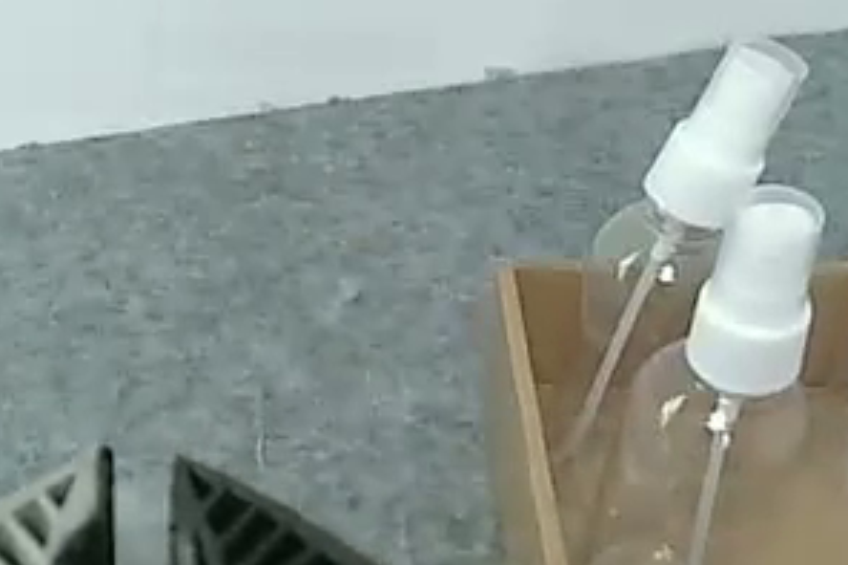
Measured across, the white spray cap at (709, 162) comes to 2 cm.
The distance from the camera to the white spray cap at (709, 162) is 30 cm.
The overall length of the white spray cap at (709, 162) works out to 5 cm.
